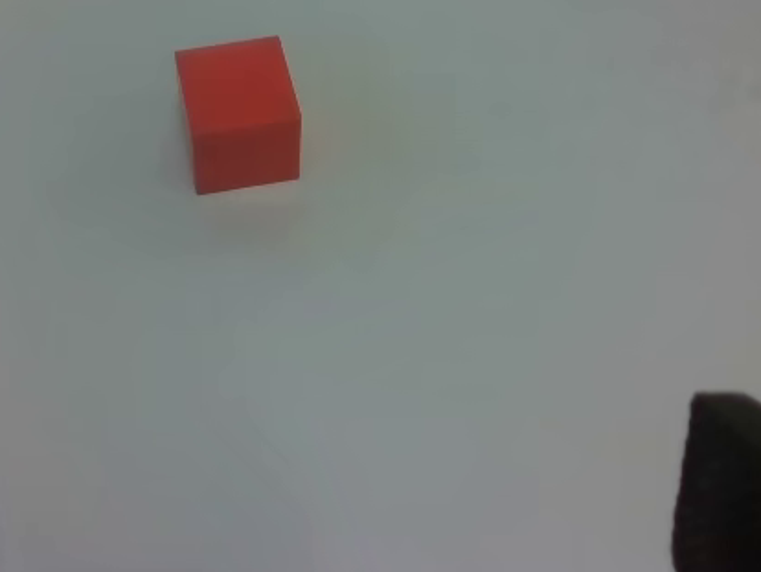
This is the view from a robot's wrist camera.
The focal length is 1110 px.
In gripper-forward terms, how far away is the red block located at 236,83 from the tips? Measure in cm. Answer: ~28.4 centimetres
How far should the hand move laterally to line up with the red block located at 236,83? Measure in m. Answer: Left 0.030 metres
